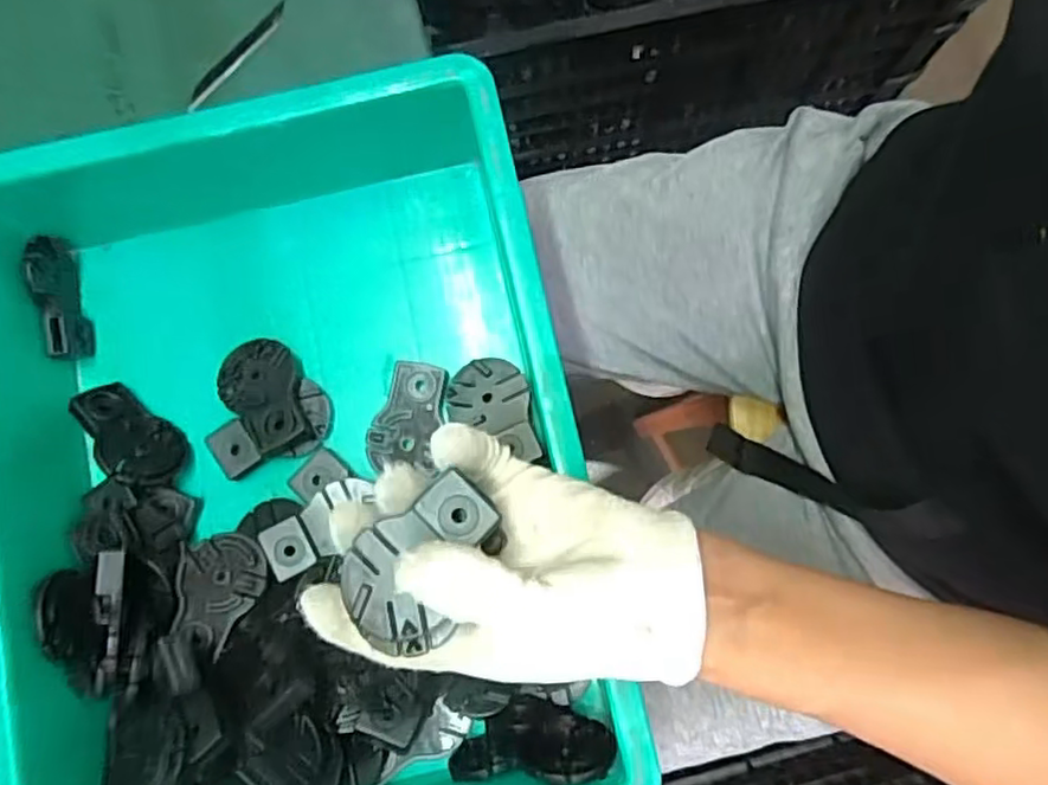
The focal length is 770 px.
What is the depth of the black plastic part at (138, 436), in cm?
40.1
